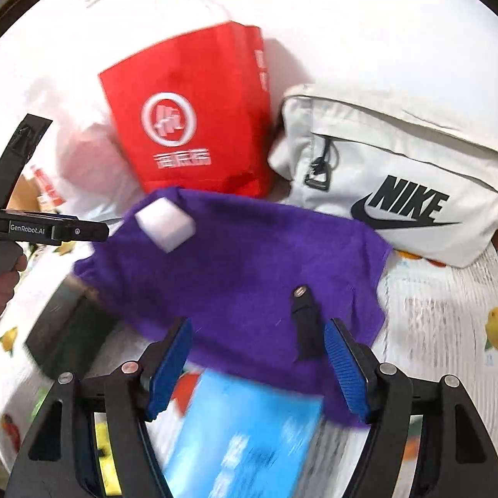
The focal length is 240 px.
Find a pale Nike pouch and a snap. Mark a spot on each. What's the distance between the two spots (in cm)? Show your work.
Pale Nike pouch: pixel (401, 179), depth ~ 21.1 cm
Snap: pixel (306, 325), depth ~ 21.0 cm
Gap in the image plane ~ 18.2 cm
Depth gap = 21.1 - 21.0 = 0.1 cm
Straight-line distance = sqrt(gap in the image plane**2 + depth gap**2) = sqrt(18.2**2 + 0.1**2) = 18.2 cm
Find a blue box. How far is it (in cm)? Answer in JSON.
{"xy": [251, 433], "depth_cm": 12.0}
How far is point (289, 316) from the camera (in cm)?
23.2
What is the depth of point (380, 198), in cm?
23.0
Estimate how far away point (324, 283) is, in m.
0.235
